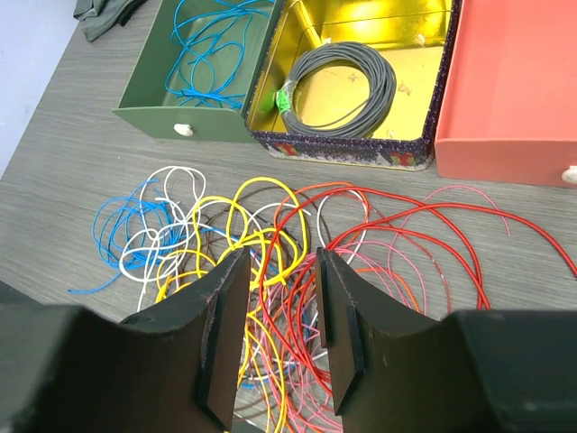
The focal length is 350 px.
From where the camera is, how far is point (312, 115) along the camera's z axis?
37.0cm

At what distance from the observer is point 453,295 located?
10.66 inches

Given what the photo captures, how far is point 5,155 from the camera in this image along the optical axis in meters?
0.60

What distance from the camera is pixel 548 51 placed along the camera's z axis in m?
0.29

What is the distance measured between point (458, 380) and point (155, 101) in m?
0.50

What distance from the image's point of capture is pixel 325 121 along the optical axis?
1.181 ft

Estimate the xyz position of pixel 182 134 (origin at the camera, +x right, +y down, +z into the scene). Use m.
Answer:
(-0.131, -0.099, 0.430)

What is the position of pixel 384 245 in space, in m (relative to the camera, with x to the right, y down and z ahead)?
(0.081, 0.026, 0.303)

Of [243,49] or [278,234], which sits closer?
[278,234]

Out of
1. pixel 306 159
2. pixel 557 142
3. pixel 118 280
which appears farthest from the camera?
pixel 118 280

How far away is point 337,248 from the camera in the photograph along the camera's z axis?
1.022 feet

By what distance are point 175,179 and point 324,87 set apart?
205mm

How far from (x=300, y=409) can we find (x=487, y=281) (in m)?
0.18

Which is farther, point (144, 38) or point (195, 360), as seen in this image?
point (144, 38)

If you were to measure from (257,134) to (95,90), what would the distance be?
0.38m

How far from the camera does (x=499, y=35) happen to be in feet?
1.04

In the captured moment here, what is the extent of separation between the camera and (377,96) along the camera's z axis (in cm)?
33.1

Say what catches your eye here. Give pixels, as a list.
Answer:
- dark coiled ring (347, 86)
